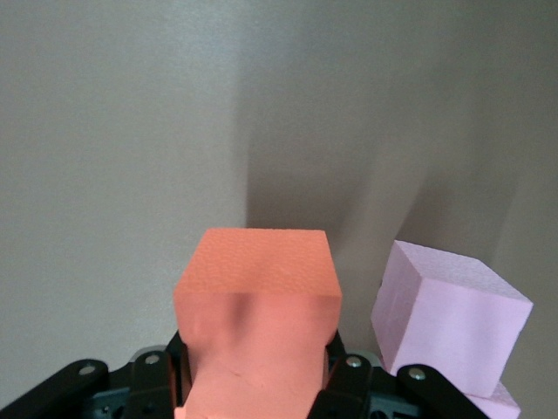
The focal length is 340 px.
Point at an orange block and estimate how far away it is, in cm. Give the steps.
Position in the image: (258, 291)
Edges: (178, 323), (337, 323)
Span in the image = 337 - 178 = 159 px
Physical span ≈ 5.8 cm
Depth = focal length * physical span / span in the image = 340 * 5.8 / 159 = 12.4 cm
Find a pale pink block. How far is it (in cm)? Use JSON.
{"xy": [499, 406], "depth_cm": 18.6}
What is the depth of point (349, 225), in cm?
22.3
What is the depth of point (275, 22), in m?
0.191
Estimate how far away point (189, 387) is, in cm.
13.3
